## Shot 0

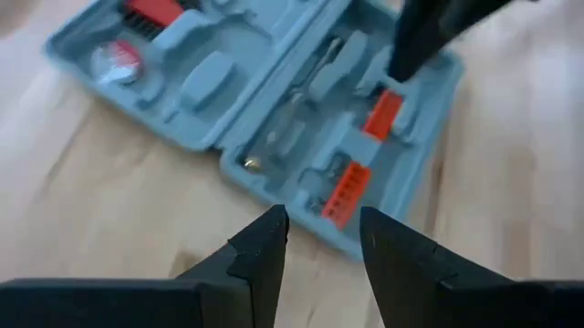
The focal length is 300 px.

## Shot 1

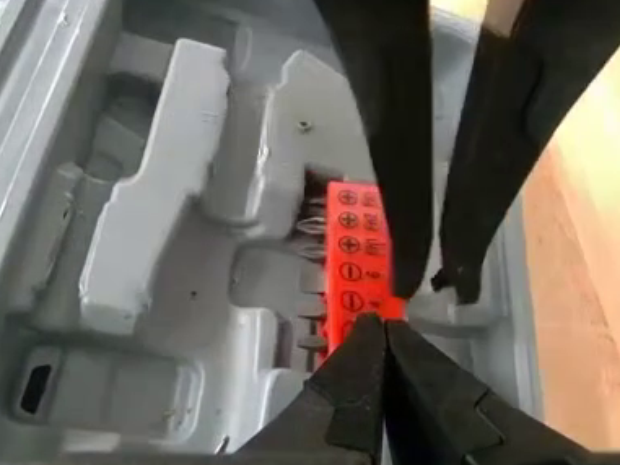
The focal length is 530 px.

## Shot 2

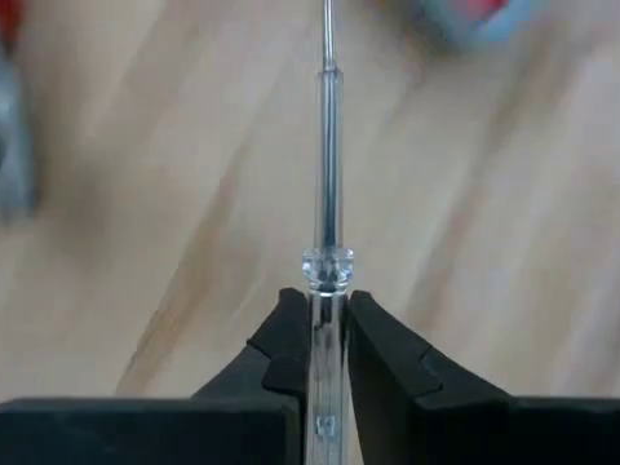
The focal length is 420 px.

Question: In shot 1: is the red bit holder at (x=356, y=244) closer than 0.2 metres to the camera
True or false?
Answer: True

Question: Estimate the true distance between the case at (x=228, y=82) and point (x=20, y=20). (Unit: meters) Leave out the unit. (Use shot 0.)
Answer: 0.147

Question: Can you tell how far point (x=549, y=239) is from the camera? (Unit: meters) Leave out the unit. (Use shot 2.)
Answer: 0.188

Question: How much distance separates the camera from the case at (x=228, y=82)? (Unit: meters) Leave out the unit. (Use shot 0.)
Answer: 0.207

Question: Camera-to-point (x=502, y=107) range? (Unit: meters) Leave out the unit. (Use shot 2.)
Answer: 0.176

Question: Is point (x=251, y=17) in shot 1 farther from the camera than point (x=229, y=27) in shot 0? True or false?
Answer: False

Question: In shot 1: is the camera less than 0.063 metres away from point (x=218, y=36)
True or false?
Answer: False

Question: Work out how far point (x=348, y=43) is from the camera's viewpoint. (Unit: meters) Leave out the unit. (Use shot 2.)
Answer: 0.152

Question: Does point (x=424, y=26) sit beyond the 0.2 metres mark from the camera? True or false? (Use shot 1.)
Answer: False

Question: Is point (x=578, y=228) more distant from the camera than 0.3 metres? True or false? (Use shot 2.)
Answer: False

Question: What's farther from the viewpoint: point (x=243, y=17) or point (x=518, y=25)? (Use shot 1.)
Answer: point (x=243, y=17)

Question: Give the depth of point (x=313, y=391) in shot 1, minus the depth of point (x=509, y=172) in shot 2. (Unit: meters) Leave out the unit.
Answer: -0.106

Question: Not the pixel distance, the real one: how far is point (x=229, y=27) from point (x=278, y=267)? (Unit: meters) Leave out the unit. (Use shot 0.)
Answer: 0.198

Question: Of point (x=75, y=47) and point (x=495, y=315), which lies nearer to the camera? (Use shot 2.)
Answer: point (x=75, y=47)

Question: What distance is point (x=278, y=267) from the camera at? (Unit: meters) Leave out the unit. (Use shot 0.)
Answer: 0.091

